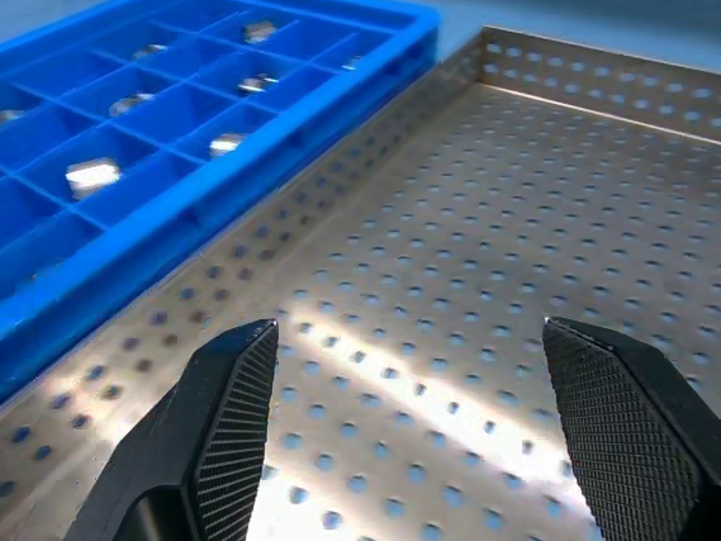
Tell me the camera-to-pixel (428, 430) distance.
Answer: About 19.9 centimetres
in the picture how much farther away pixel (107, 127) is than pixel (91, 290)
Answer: About 9.2 centimetres
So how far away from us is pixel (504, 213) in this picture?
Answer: About 28.8 centimetres
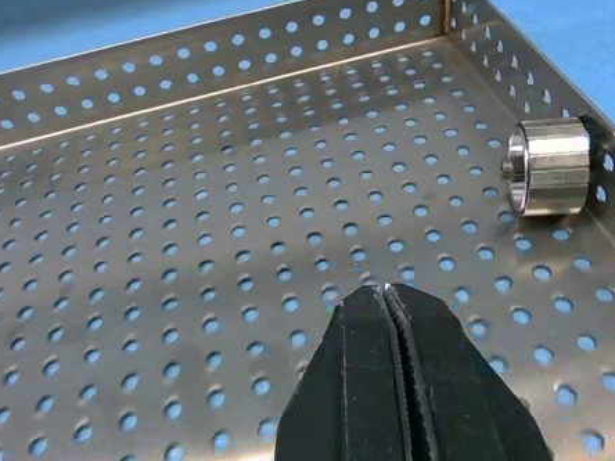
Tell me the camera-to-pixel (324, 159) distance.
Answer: About 26.4 centimetres
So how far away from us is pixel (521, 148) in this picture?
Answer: About 21.0 centimetres
